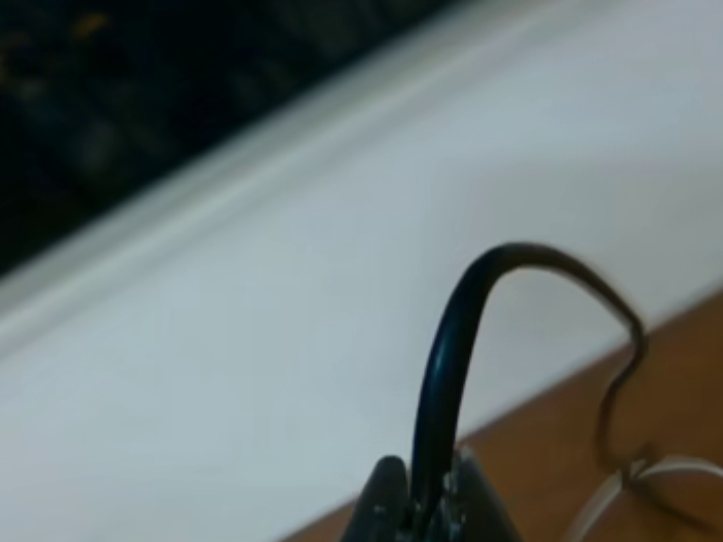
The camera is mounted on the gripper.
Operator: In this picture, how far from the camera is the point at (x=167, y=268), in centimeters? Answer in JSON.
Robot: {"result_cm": 50.3}
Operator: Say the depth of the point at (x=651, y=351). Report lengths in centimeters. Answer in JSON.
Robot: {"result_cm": 66.4}
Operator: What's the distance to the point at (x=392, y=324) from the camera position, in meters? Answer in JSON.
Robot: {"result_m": 0.584}
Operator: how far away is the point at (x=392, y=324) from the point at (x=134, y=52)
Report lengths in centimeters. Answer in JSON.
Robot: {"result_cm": 44.1}
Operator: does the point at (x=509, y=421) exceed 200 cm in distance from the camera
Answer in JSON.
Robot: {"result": false}
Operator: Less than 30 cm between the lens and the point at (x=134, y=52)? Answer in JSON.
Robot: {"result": false}
